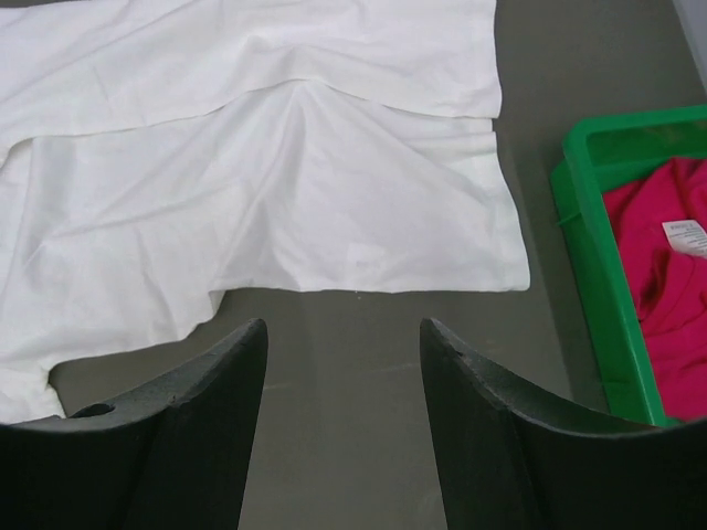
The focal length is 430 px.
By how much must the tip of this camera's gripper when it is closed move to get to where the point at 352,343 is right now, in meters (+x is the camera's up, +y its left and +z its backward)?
(-0.037, -0.003, -0.178)

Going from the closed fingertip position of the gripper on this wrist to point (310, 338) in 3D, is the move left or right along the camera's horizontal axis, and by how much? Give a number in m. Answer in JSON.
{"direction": "left", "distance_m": 0.028}

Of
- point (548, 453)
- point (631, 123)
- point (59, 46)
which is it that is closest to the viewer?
point (548, 453)

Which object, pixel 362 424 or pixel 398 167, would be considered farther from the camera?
pixel 398 167

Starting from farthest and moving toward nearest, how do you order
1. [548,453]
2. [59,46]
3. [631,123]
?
[59,46] > [631,123] > [548,453]

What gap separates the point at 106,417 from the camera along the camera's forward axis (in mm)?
67

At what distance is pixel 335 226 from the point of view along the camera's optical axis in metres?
0.34

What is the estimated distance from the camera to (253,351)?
125 millimetres

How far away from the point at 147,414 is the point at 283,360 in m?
0.26

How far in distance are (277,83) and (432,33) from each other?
0.15m

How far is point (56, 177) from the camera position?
0.34 metres

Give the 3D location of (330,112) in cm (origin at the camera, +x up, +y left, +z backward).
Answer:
(13.1, 1.9, -36.2)

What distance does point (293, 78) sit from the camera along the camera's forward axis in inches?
14.41

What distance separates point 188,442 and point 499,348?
0.967 ft

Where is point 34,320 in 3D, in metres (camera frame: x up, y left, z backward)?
(-0.038, 0.232, -0.312)

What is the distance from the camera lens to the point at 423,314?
0.33 meters

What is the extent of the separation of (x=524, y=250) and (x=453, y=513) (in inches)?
10.93

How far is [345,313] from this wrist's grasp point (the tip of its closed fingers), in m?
0.18

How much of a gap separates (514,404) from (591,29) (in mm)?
447

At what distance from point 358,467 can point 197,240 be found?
20.8 cm

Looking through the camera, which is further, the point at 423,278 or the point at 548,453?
the point at 423,278

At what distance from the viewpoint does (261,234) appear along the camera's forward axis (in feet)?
1.08

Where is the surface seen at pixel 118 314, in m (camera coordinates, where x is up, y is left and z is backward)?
(-0.034, 0.174, -0.319)

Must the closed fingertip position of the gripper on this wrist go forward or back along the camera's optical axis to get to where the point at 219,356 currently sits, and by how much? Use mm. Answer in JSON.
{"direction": "back", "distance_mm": 44}

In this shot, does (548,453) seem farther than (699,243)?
No

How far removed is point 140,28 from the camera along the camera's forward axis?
1.187 ft

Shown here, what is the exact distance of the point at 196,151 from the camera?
0.35 metres
